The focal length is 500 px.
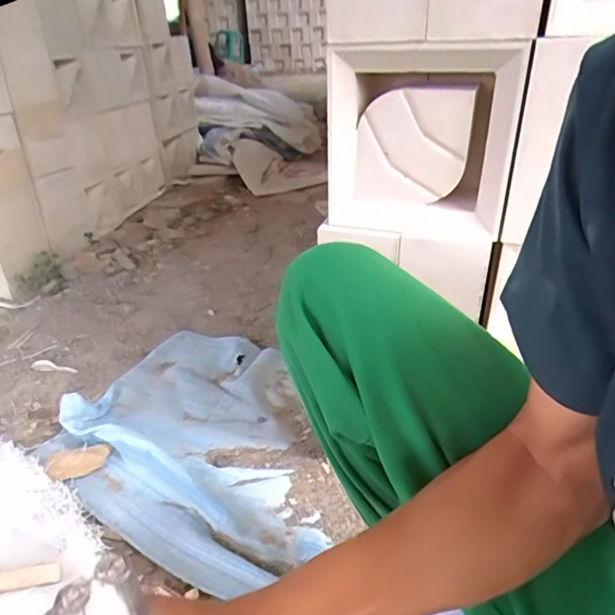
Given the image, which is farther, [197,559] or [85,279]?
[85,279]

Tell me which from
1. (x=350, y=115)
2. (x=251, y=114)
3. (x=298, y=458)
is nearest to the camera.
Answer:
(x=350, y=115)

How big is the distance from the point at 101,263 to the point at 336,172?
1.109 metres

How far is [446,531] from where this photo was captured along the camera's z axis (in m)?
0.318

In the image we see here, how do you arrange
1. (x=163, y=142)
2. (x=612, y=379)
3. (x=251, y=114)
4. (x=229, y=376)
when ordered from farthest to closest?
(x=251, y=114) > (x=163, y=142) > (x=229, y=376) > (x=612, y=379)

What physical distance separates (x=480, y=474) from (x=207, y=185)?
6.494ft

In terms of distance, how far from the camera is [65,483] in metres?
0.770

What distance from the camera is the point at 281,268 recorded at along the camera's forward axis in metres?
1.593

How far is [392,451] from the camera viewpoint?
41.0 cm

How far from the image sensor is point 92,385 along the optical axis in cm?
99.7

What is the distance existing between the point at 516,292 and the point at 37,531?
72.5cm

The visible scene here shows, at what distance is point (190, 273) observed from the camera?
4.959 ft

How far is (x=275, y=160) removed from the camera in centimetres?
244.2

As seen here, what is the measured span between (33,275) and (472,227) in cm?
113.9

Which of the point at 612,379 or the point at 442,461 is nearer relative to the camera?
the point at 612,379

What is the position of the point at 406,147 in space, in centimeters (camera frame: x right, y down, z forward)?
(11.5, -18.5, 57.6)

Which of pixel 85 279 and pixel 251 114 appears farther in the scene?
pixel 251 114

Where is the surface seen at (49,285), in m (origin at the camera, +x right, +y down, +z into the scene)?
(-0.698, -0.059, 1.346)

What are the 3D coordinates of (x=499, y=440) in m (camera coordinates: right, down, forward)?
(0.138, 0.096, 0.358)

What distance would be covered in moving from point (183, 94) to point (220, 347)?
6.537 feet

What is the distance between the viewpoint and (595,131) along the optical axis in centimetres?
24.7

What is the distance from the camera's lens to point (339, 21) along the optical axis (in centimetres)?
51.3

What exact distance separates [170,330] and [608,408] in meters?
1.052
